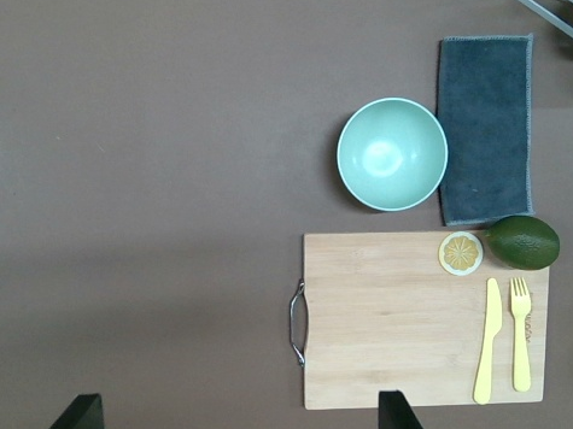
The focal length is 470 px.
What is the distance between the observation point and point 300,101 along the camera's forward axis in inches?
23.46

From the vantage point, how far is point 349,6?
1.942ft

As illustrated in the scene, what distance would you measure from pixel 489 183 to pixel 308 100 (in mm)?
261

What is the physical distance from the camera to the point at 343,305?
0.611 metres

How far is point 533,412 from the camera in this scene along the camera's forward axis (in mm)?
646

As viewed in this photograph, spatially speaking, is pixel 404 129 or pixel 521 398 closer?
pixel 404 129

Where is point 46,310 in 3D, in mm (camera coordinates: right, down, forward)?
(-312, 125, 590)

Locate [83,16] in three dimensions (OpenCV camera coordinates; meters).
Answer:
(-0.249, -0.244, 0.570)

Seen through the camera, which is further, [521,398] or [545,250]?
[521,398]

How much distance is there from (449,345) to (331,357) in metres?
0.160

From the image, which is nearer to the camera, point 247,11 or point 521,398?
point 247,11

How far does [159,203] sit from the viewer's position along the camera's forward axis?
1.941 feet

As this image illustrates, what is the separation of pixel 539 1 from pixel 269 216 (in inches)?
17.39

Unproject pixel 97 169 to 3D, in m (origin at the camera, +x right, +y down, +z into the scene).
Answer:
(-0.239, -0.057, 0.583)

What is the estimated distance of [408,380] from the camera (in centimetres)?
62.3

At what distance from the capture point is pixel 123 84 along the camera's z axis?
579mm

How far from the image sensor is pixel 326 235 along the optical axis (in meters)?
0.605

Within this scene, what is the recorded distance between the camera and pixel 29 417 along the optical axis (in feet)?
1.960

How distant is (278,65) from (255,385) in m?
0.417

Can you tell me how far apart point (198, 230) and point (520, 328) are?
44.9 centimetres

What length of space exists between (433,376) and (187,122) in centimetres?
46.6
